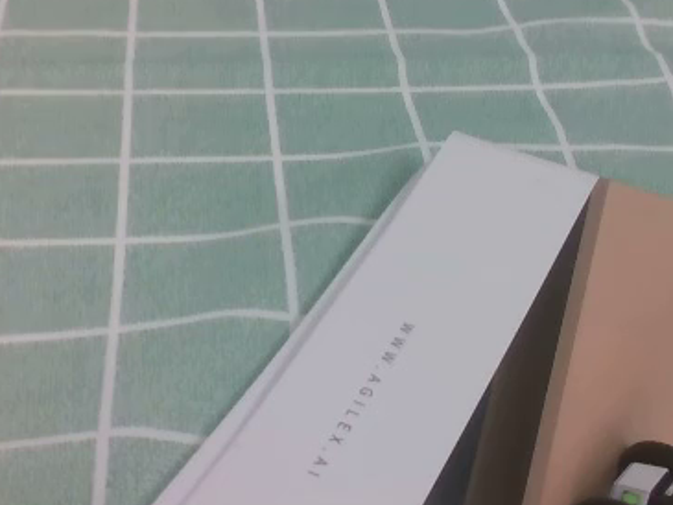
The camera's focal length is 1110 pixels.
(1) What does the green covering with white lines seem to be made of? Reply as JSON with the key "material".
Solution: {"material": "fabric"}
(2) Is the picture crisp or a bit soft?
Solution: A bit soft
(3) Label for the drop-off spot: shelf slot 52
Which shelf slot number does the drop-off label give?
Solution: Slot 52
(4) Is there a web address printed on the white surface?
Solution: Yes, there is.
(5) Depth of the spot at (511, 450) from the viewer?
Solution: 26.7 cm
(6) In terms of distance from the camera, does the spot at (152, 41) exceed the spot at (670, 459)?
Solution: yes
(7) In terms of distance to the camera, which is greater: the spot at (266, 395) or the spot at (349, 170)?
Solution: the spot at (349, 170)
